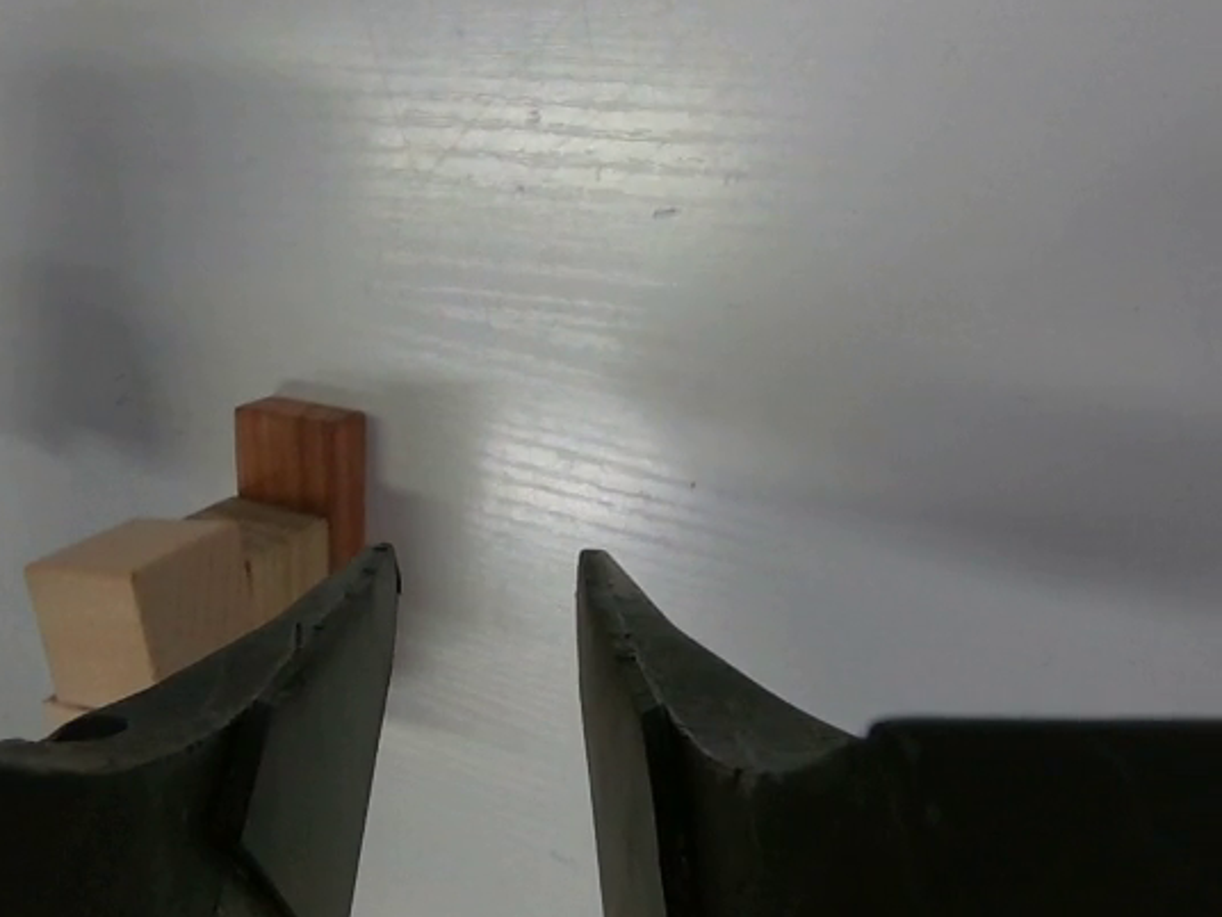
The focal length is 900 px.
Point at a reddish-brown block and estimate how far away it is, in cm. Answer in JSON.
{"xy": [297, 448], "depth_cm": 21.6}
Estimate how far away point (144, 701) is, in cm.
8.5
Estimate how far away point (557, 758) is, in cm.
22.7
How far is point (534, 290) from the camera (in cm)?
19.7
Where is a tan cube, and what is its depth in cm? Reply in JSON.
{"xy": [144, 596], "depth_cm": 16.7}
